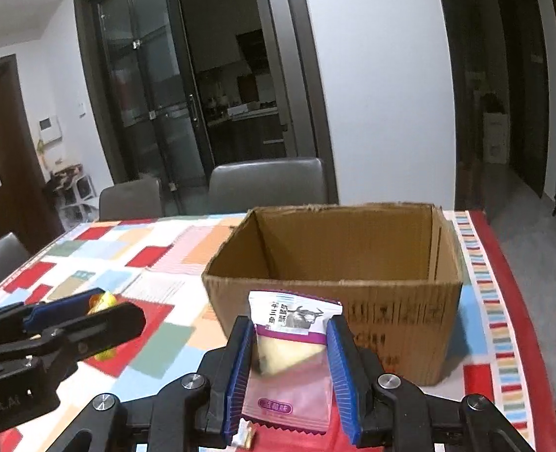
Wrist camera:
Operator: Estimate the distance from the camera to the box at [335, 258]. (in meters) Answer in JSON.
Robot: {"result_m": 0.39}
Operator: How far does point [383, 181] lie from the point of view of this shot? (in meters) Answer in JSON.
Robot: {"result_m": 1.40}
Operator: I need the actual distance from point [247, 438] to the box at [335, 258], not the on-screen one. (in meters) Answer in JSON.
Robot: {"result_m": 0.25}
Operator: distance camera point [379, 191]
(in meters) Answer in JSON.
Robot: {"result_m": 1.43}
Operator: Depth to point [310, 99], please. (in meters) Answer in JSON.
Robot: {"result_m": 1.34}
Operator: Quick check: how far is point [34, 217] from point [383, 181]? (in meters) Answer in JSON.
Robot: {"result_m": 2.45}
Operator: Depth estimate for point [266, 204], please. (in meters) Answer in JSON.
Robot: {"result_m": 0.83}
